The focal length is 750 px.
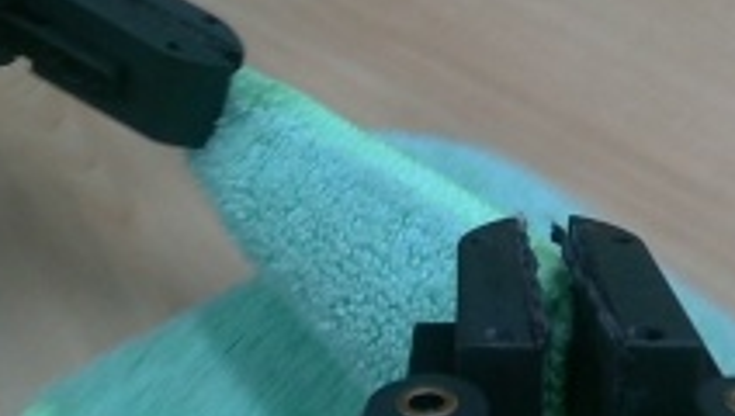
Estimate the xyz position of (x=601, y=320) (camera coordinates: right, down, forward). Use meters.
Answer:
(0.026, 0.013, 0.081)

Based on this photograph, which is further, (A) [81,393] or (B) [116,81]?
(A) [81,393]

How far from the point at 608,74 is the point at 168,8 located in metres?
0.165

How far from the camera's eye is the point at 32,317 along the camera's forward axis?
9.23 inches

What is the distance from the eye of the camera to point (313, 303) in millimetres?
135

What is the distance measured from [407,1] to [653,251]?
189mm

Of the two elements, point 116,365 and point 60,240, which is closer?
point 116,365

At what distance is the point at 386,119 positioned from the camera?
27.5 cm

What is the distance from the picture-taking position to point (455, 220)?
0.131 metres

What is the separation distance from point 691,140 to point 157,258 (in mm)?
173

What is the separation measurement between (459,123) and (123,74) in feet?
0.434

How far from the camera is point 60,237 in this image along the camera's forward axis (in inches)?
10.29

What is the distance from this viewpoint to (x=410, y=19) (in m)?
0.333

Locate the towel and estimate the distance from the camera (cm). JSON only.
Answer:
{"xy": [338, 230], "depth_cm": 14.1}

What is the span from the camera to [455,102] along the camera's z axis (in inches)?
10.87

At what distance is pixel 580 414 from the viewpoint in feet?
0.283

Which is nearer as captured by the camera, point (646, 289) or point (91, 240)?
point (646, 289)

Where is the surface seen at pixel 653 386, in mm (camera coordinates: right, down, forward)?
(29, 18, 73)
